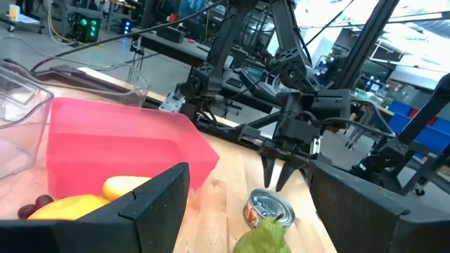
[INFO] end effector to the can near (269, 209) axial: 0.21 m
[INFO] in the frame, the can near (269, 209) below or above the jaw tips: below
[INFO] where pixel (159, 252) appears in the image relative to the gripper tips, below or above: below
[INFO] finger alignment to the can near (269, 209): 0.06 m right / 0.19 m down
